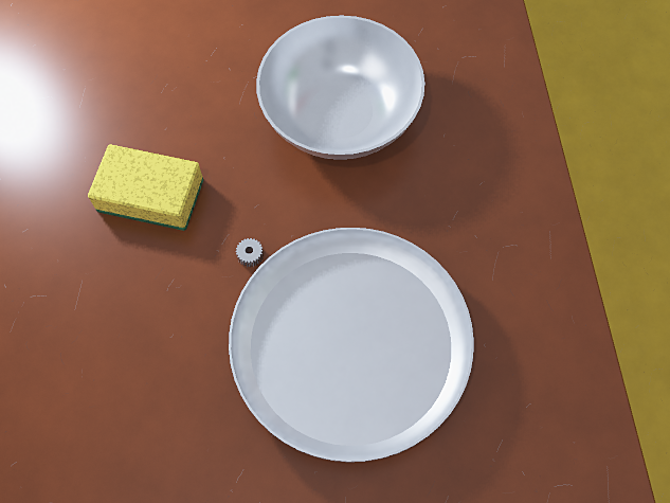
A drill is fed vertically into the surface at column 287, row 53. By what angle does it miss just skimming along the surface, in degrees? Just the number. 26
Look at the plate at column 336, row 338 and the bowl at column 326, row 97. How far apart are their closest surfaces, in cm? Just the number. 6.9
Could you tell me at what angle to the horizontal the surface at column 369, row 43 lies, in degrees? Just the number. 59
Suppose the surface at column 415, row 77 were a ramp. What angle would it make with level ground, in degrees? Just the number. 70
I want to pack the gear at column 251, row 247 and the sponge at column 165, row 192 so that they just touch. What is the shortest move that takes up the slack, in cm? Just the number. 5.8
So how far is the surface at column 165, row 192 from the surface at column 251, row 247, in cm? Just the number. 9.9
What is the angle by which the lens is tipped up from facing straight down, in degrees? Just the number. 24
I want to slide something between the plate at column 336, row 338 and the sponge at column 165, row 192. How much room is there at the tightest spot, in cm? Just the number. 9.3
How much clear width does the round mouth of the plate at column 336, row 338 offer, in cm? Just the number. 21.6
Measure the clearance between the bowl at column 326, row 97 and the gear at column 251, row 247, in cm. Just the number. 9.8
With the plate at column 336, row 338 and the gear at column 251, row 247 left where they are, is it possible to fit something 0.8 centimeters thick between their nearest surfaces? Yes
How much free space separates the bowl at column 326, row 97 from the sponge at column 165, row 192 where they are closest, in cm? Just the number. 8.0
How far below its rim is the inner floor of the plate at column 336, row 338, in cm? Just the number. 2.1
